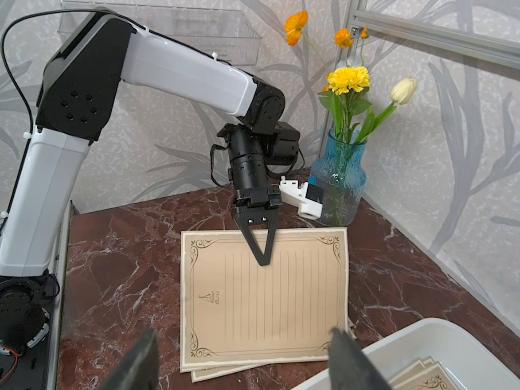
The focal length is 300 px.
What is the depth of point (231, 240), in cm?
44.4
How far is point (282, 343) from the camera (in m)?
0.456
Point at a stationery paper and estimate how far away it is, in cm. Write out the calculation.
Position in the image: (258, 315)
Opposite edges: (181, 301), (346, 297)
Apparent size = √((346 − 181)² + (301 − 297)²) = 165 px
True size ≈ 25.0 cm
Distance from the camera = focal length × true size ÷ apparent size = 300 × 25.0 ÷ 165 = 45.5 cm
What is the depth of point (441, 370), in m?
0.447
